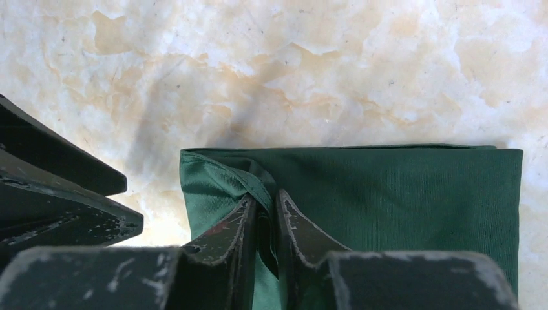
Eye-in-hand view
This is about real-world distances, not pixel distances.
How far does pixel (439, 106) sit from pixel (119, 162)? Answer: about 20.9 centimetres
depth from camera for pixel (119, 162) Answer: about 20.4 centimetres
depth from camera for pixel (231, 132) Answer: about 17.3 centimetres
How far from the camera would you say pixel (208, 22) is? Answer: about 17.1 centimetres
Checking: how far is pixel (439, 106) from my camera right now? Answer: about 13.7 centimetres
